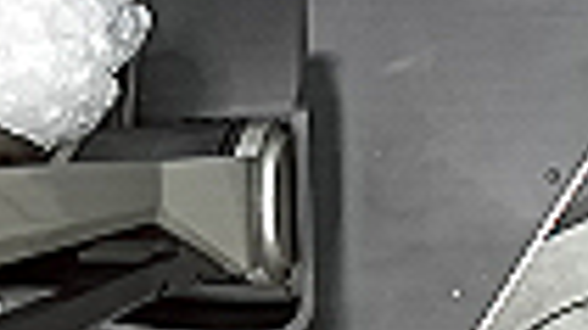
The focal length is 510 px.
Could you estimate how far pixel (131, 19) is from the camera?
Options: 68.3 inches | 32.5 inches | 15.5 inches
15.5 inches
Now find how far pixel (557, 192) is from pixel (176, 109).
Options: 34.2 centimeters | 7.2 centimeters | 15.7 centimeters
34.2 centimeters
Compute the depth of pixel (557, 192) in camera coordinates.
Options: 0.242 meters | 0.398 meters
0.398 meters
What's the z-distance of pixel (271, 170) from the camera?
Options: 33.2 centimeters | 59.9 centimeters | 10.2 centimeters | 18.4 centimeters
33.2 centimeters
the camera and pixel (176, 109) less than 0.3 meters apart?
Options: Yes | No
No
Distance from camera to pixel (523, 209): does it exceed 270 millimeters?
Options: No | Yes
Yes
